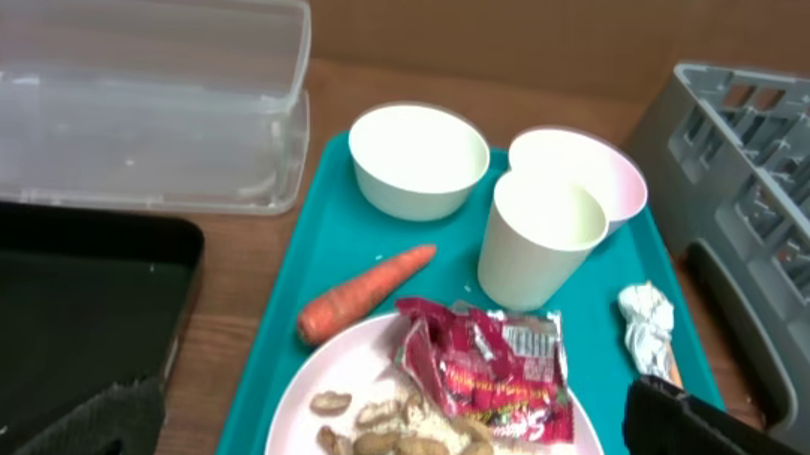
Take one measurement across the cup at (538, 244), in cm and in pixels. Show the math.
True span ≈ 6.4 cm
Endpoints: (486, 233), (585, 254)
Span in the image = √((585 - 486)² + (254 - 233)²) = 101 px
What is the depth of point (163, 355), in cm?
27.7
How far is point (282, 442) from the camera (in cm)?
26.1
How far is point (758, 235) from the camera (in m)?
0.357
